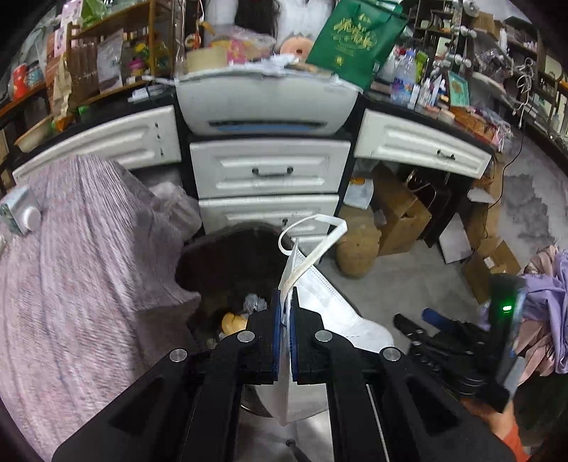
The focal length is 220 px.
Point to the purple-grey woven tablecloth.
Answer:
[78,270]

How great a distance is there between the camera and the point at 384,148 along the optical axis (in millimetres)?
568

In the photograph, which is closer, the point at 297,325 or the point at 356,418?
the point at 356,418

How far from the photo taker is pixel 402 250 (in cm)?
108.0

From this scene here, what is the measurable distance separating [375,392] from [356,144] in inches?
24.15

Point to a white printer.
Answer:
[266,103]

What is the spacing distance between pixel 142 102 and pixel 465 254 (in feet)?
5.835

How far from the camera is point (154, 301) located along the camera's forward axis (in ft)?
0.434

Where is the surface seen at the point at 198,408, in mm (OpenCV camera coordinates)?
(-24, 47, 43)

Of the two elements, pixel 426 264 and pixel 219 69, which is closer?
pixel 219 69

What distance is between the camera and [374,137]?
53.4cm

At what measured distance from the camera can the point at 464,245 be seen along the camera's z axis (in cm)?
112.5

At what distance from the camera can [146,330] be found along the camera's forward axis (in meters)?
0.108

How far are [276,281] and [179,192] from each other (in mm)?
366

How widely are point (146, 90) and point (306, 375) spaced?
2.227 feet

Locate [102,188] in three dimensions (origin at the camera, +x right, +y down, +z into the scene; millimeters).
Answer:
(-206, -56, 178)

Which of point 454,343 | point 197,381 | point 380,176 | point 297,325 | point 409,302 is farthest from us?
point 380,176

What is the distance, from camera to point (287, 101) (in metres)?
0.401

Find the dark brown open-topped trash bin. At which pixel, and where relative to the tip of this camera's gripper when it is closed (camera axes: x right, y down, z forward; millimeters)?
(227, 256), offset (-108, -1, 274)

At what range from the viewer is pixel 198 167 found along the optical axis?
1.705 feet
